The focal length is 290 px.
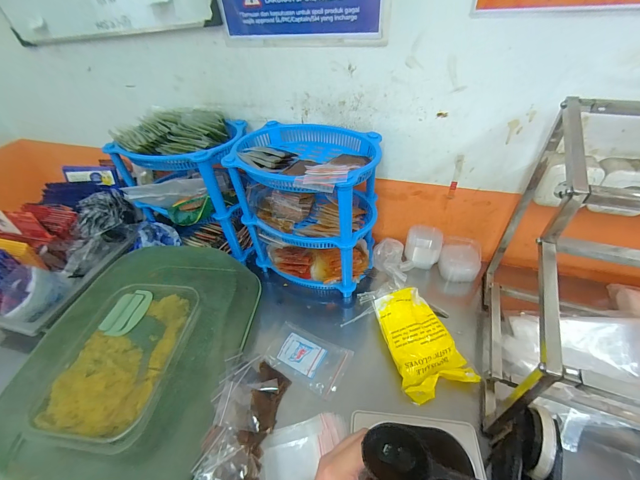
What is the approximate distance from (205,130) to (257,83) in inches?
5.82

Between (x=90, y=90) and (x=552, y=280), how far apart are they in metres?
1.123

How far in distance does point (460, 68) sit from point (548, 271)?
0.345 m

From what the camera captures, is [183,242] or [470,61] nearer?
[470,61]

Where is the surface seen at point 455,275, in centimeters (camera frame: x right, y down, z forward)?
(31.7, 8.2, 67.9)

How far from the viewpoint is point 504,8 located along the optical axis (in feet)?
1.357

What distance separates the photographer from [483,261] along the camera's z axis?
69.0 cm

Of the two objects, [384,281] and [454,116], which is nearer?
[454,116]

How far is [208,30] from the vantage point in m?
0.560

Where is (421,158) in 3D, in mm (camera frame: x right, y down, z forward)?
(211, -168, 602)

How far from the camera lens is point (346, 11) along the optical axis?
475 millimetres

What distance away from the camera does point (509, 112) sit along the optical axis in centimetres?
49.4

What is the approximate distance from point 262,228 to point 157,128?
31.2cm

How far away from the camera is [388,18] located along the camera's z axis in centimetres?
46.4

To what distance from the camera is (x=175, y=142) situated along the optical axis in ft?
1.981

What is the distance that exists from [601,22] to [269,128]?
54.4 cm

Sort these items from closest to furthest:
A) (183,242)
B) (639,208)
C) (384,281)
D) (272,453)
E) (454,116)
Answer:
1. (639,208)
2. (272,453)
3. (454,116)
4. (384,281)
5. (183,242)

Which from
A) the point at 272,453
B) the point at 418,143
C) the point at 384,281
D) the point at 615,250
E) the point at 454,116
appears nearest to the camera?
the point at 615,250

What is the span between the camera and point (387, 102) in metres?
0.550

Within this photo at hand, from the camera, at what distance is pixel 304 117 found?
622 mm

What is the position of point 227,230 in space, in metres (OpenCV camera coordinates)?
(-0.216, -0.023, 0.675)

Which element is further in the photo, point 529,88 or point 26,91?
point 26,91

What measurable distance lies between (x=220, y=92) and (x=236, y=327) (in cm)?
51.1
